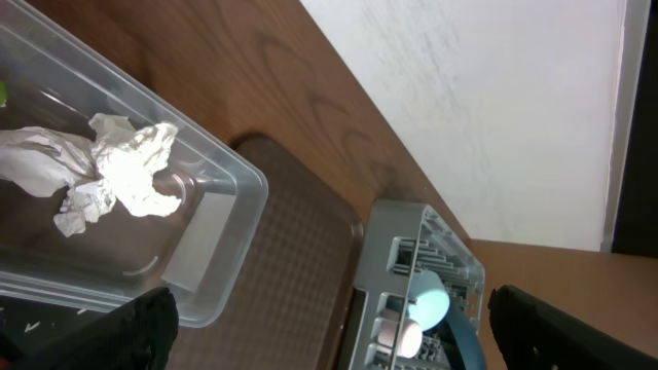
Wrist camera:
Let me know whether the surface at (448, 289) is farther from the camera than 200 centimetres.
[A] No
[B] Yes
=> A
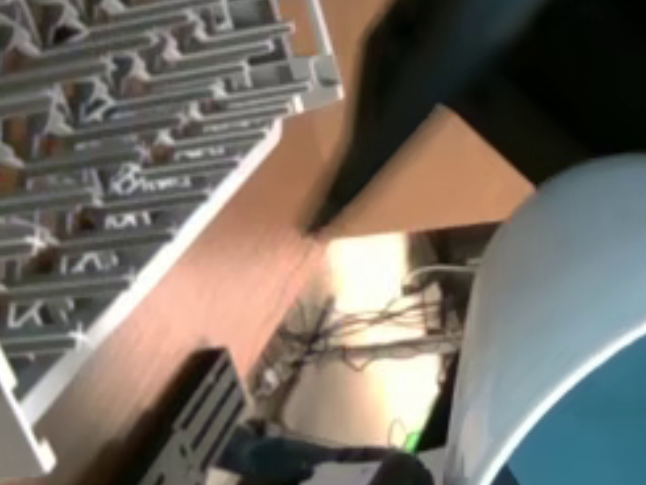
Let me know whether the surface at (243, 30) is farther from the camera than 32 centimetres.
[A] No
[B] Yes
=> B
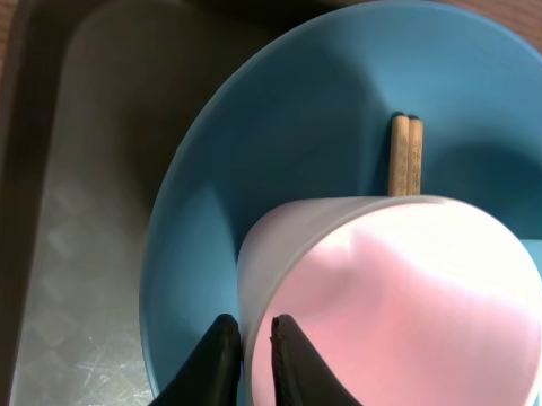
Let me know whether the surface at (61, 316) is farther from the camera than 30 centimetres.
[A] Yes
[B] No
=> B
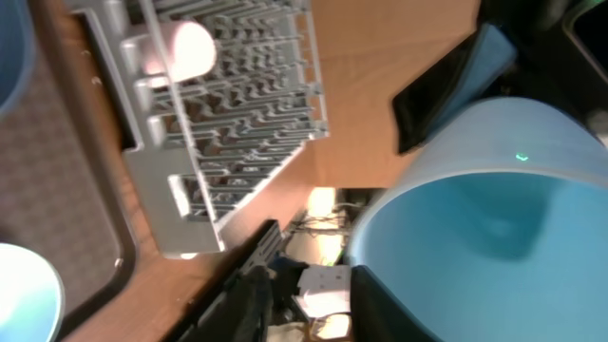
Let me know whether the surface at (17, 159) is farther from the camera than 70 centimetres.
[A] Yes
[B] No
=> B
